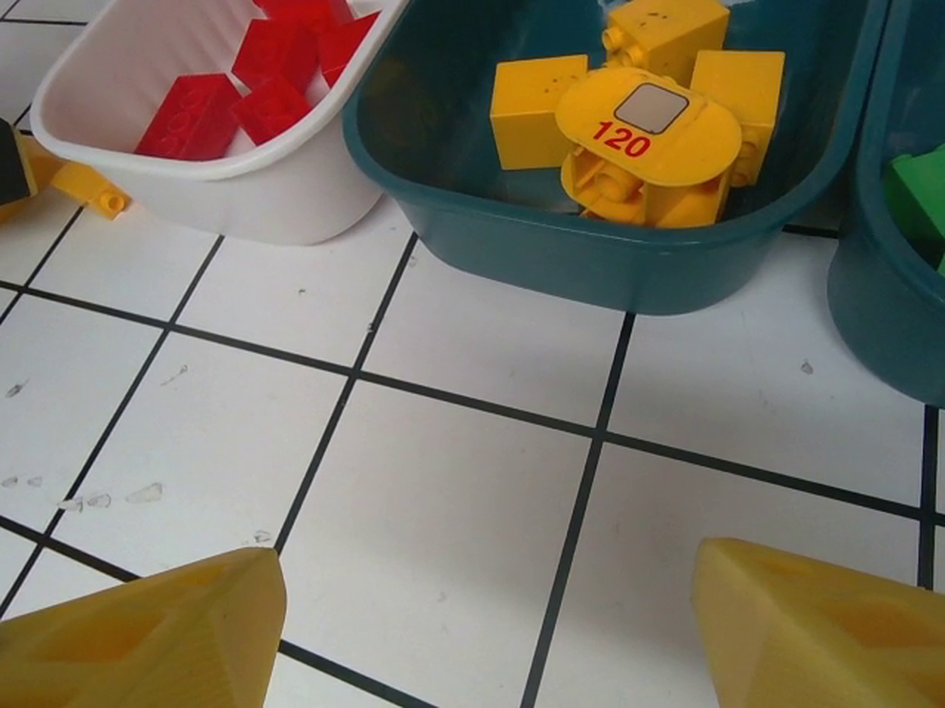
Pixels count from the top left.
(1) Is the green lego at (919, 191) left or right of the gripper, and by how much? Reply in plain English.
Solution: 15.2 cm right, more or less.
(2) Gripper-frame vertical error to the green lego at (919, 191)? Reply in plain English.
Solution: Approximately 3.6 cm up.
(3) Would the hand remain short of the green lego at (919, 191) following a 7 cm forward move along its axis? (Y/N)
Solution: Y.
